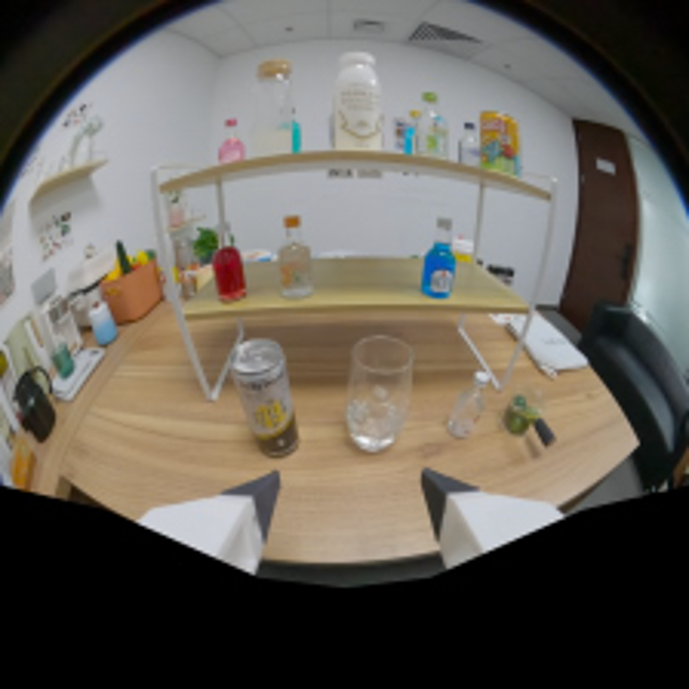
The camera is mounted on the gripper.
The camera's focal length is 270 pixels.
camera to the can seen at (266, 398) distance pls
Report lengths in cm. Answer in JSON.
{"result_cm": 24.9}
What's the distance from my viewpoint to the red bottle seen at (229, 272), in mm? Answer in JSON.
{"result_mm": 292}
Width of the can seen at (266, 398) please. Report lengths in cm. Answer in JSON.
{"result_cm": 5.0}
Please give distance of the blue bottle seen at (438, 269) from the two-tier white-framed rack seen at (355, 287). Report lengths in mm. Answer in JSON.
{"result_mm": 109}
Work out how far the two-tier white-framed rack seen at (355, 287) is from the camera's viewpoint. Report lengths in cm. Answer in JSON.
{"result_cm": 34.5}
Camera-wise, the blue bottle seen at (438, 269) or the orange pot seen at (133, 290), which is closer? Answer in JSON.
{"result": "blue bottle"}
